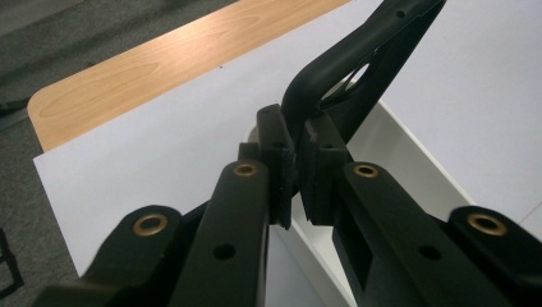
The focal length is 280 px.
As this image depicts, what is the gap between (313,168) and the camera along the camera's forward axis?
8.7 cm

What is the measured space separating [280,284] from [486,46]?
1.193ft

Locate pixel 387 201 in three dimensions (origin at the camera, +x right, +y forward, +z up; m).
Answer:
(0.028, 0.066, -0.012)

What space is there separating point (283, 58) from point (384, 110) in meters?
0.167

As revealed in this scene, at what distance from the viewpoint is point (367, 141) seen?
0.702ft

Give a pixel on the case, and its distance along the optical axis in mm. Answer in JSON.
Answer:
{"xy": [396, 159], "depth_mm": 194}

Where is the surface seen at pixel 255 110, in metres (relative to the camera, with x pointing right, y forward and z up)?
(-0.015, 0.288, 0.044)

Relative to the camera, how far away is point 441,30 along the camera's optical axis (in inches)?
13.49

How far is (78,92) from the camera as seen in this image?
31.5 cm

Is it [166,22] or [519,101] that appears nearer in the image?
[519,101]

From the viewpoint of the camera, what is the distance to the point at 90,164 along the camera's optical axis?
0.259m

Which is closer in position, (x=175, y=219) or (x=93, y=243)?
(x=175, y=219)

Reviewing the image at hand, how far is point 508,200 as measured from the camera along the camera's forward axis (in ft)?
0.842

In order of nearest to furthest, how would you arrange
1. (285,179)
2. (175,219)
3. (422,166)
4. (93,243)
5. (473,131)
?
(175,219) → (285,179) → (422,166) → (93,243) → (473,131)

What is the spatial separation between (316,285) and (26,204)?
111.3cm

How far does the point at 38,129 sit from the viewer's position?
0.974ft

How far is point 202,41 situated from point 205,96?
102 mm

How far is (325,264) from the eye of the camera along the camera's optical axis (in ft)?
0.459
